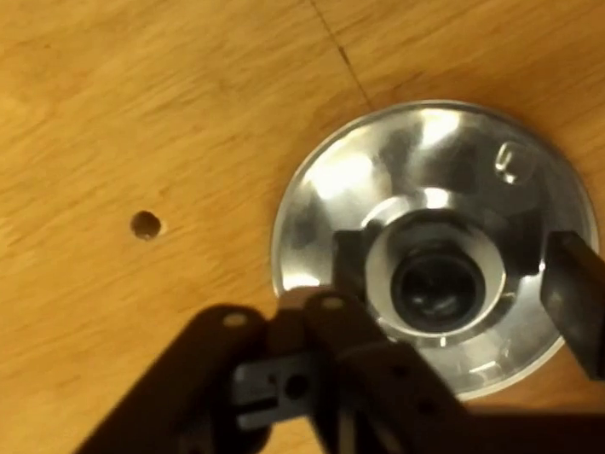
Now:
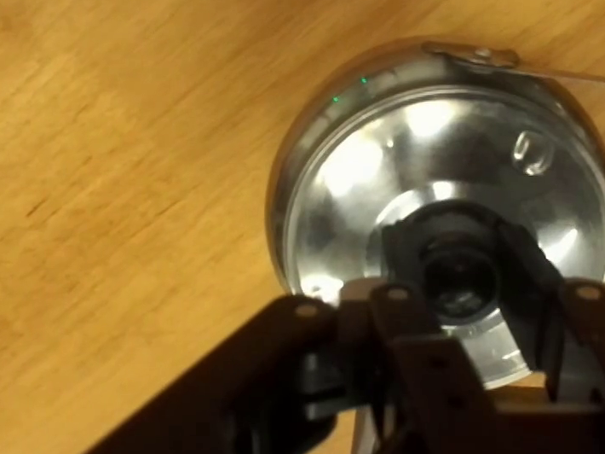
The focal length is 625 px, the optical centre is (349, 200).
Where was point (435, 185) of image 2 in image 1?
moved
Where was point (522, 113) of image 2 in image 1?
moved
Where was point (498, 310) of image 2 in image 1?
moved
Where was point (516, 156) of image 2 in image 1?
moved
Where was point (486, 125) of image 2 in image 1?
moved
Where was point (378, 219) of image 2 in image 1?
moved
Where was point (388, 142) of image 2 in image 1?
moved
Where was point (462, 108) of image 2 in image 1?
moved
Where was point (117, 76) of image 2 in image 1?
hidden
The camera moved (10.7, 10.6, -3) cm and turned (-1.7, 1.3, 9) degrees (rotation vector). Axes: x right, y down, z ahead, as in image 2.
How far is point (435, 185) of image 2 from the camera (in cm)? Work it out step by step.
In image 1: it moved, so can't triangulate
Estimated depth ≈ 17.4 cm
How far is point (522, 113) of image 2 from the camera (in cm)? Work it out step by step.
In image 1: it moved, so can't triangulate
Estimated depth ≈ 17.0 cm
